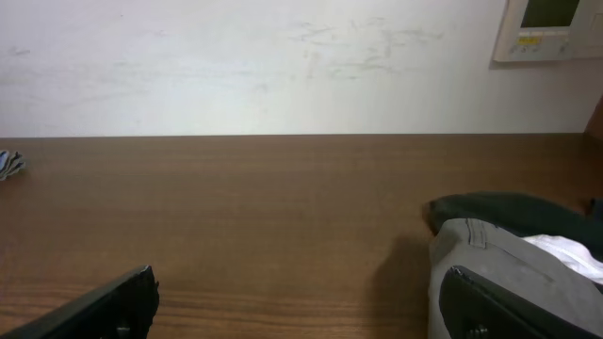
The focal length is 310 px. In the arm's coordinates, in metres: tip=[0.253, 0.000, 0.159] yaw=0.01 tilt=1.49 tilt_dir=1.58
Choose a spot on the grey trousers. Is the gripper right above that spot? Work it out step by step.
Grey trousers: at (499, 259)
Spot straight below the gripper: below the picture
Gap right in the picture: about 0.143 m
Gap up in the picture: about 0.097 m
Picture right, in the arm's axes = (cos(yaw), sin(yaw)) = (cos(0.01), sin(0.01)) = (1.000, 0.010)
Picture up, in the arm's axes = (-sin(yaw), cos(yaw)) = (-0.010, 1.000)
Move = gap right * picture right + gap up * picture up = 0.143 * (1.000, 0.010) + 0.097 * (-0.010, 1.000) = (0.142, 0.098) m
New position = tip + move = (0.253, 0.000) + (0.142, 0.098) = (0.395, 0.098) m
Distance to move = sqrt(0.142^2 + 0.098^2) = 0.173 m
Lined up (within 0.02 m)? 0.173 >= 0.02, so no
